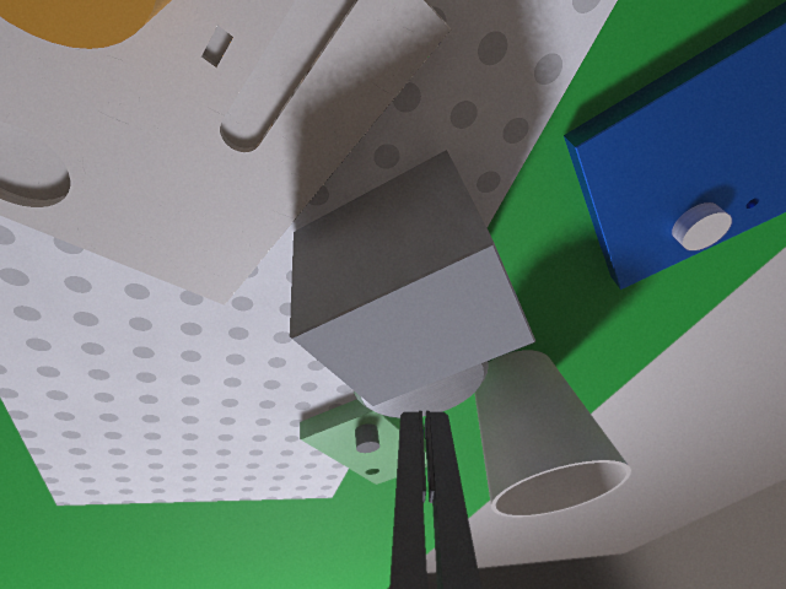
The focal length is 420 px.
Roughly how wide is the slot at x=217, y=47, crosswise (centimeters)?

0.5

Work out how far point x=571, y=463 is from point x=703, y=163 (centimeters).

16.9

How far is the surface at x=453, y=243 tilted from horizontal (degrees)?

90

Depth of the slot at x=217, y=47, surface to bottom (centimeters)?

0.3

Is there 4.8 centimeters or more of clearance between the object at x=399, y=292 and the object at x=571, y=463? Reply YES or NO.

YES.

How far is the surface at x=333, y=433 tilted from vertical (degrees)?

88

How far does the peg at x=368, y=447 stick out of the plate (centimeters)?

1.5

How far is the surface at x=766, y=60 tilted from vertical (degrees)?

90

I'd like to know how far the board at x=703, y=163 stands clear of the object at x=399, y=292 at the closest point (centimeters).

5.0

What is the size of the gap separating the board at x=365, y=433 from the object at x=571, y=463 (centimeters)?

6.4

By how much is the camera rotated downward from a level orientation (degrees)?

44

